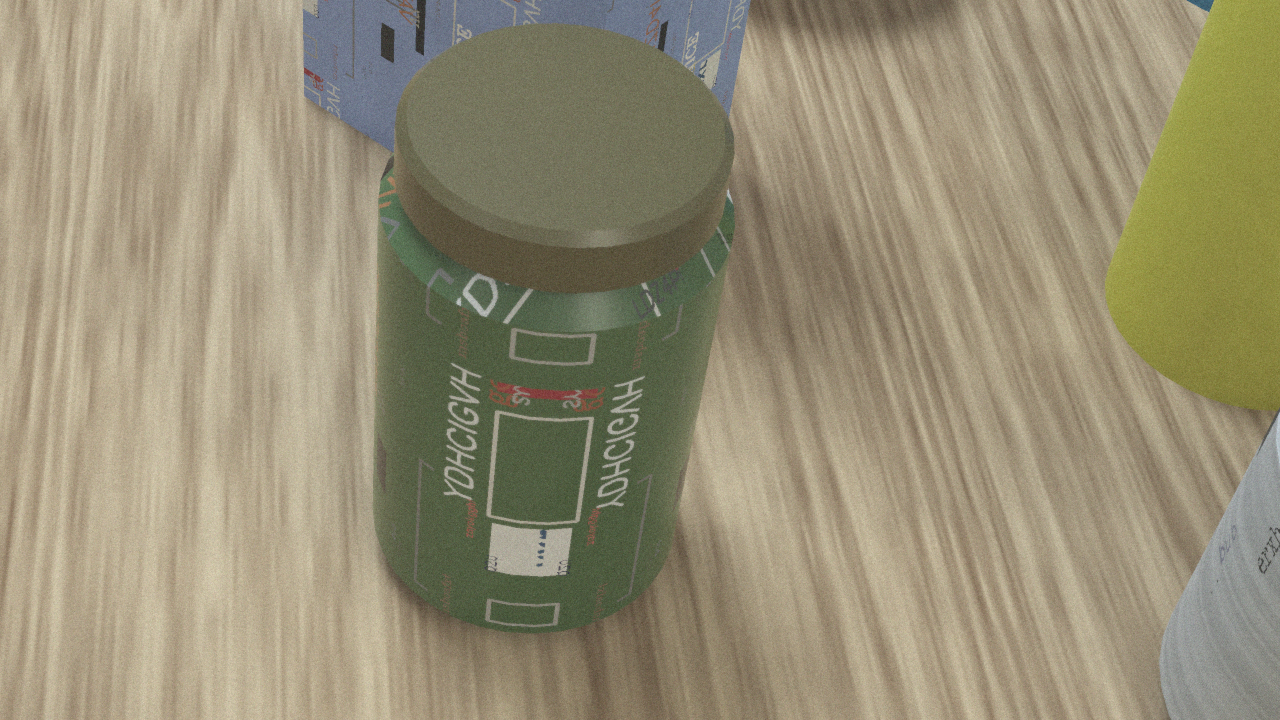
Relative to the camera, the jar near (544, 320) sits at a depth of 35 cm.
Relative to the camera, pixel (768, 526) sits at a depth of 45 cm.
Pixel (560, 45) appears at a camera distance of 37 cm.
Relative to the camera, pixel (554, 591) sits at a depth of 40 cm.
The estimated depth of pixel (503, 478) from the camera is 38 cm.
